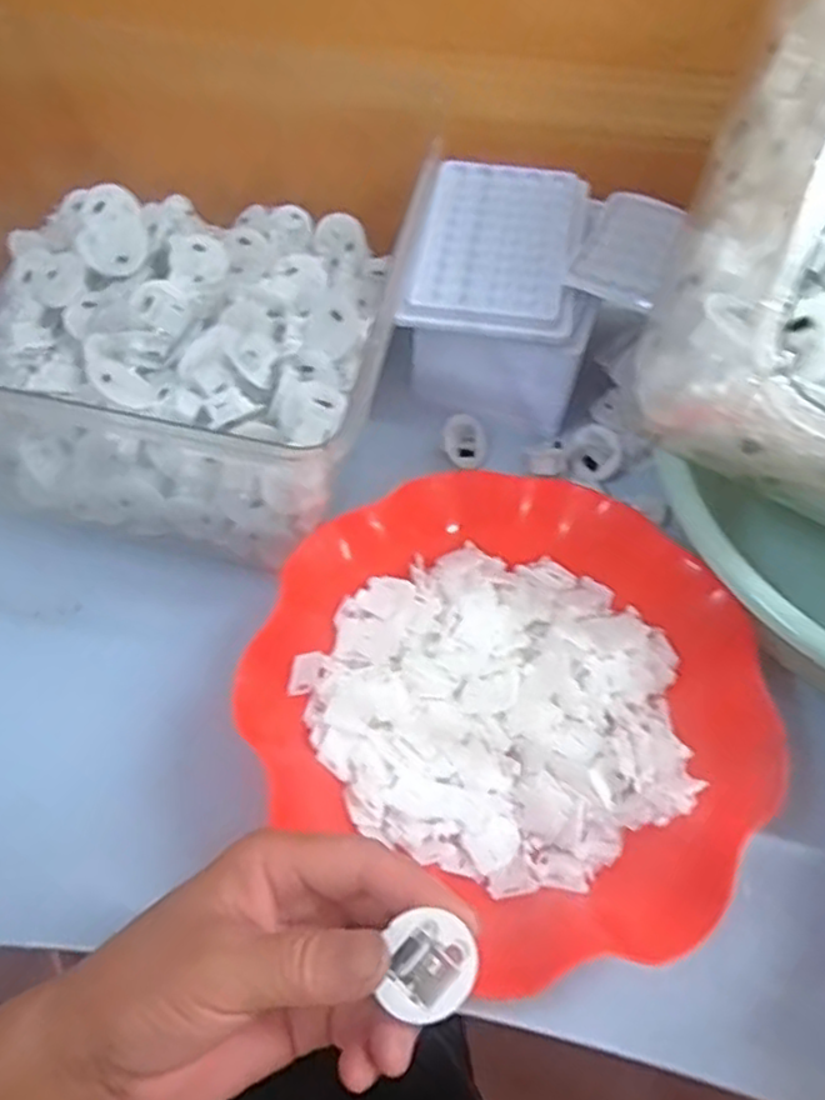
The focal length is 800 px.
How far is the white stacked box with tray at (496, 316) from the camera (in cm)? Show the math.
Endpoints: (501, 165), (501, 422)
Real size: about 15.9 cm
Apparent size = 422 - 165 = 257 px
Distance = focal length * real size / apparent size = 800 * 15.9 / 257 = 49.5 cm
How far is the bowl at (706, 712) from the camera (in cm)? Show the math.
Endpoints: (236, 726), (785, 726)
Real size: about 25.6 cm
Apparent size = 785 - 236 = 549 px
Distance = focal length * real size / apparent size = 800 * 25.6 / 549 = 37.3 cm
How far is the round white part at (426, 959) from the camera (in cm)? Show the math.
Endpoints: (426, 907), (426, 1026)
Real size: about 3.7 cm
Apparent size = 1026 - 907 = 119 px
Distance = focal length * real size / apparent size = 800 * 3.7 / 119 = 24.9 cm
